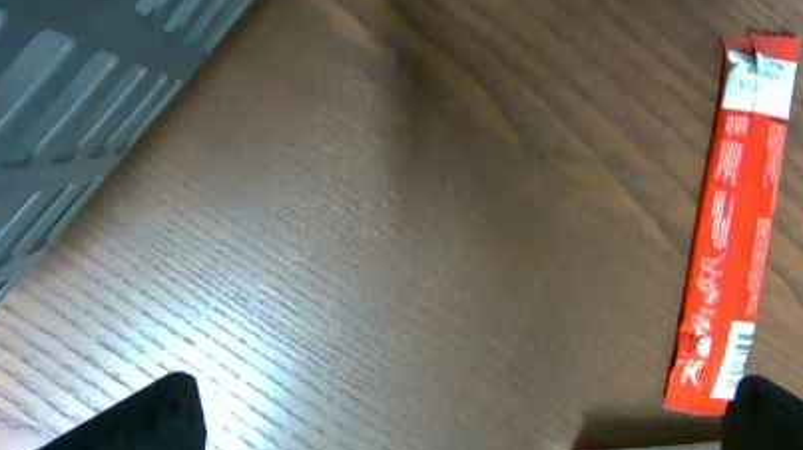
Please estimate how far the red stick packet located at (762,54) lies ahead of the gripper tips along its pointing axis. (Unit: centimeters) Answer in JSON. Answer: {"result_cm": 18.7}
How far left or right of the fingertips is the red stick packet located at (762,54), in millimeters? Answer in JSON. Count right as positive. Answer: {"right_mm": 123}
